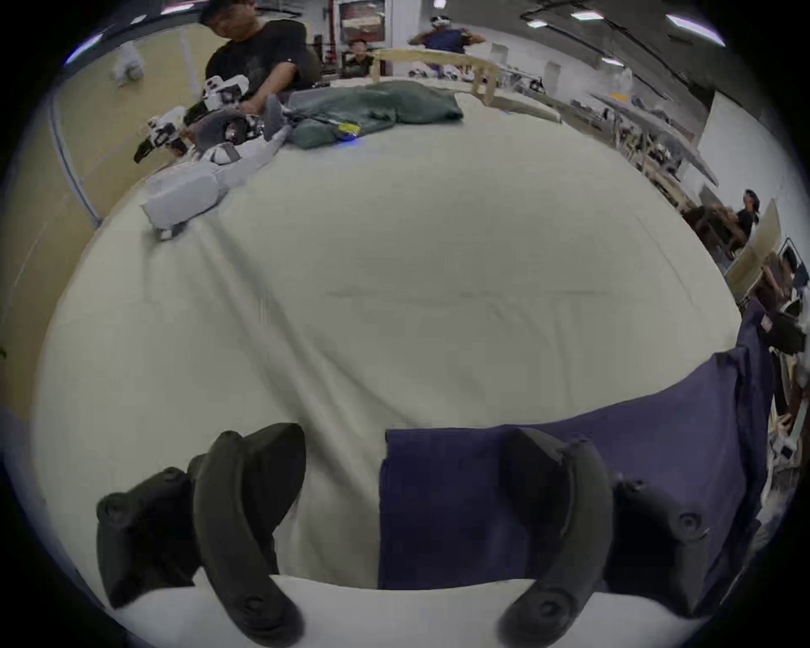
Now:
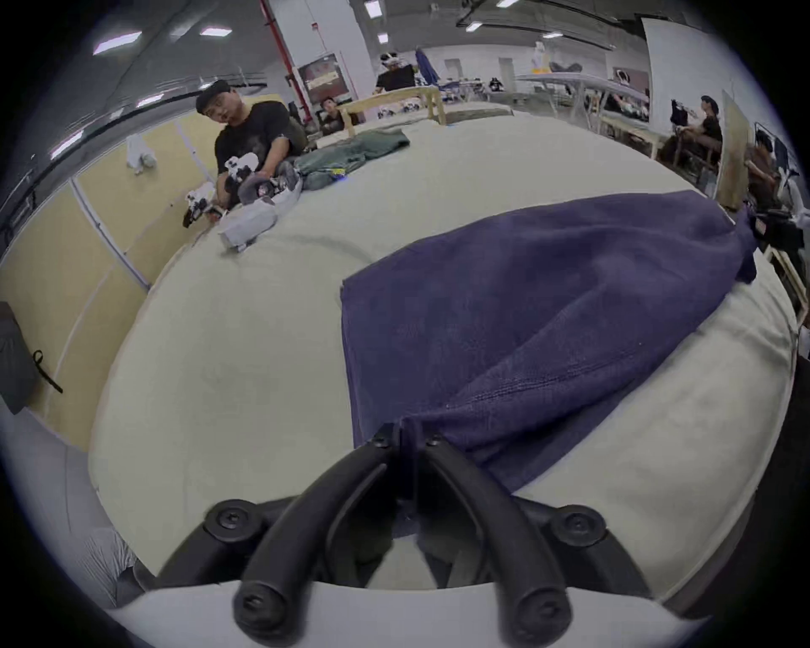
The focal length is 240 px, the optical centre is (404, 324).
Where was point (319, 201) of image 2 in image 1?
[301, 174]
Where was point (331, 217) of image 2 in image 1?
[307, 229]
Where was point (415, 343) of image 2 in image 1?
out of view
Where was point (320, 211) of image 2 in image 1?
[293, 201]
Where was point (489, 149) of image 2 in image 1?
[577, 177]
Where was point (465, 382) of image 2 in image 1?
out of view
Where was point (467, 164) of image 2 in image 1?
[561, 199]
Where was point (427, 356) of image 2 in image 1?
out of view
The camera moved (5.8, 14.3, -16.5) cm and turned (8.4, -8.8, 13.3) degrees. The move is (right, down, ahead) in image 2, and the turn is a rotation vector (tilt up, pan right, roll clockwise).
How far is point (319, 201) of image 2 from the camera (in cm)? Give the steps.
Match in image 1: (301, 174)
Lens distortion: too large to triangulate
Depth by eye ≈ 42.8 cm
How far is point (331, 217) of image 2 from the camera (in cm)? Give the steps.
Match in image 1: (307, 229)
Lens distortion: too large to triangulate
Depth by eye ≈ 35.7 cm
